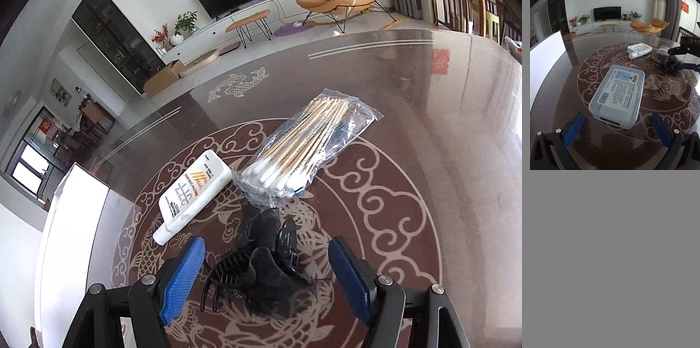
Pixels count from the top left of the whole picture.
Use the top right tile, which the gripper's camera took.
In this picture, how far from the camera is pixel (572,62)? Measured from the camera, pixel (572,62) is 20.6 centimetres away.
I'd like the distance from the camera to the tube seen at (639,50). The distance from the camera to the tube seen at (639,50) is 21.0 centimetres.
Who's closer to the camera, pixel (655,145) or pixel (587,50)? Of pixel (655,145) and pixel (587,50), the one in front from the camera's view is pixel (655,145).
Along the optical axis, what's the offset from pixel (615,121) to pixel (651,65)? Pixel (651,65) is farther from the camera than pixel (615,121) by 10.6 centimetres.
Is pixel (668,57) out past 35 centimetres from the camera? no
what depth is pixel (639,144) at The distance from the camera to pixel (639,144) is 8.2 centimetres.
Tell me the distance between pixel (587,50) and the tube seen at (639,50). The 3D distance between pixel (587,50) and the tube seen at (639,50) comes to 17.6 centimetres.
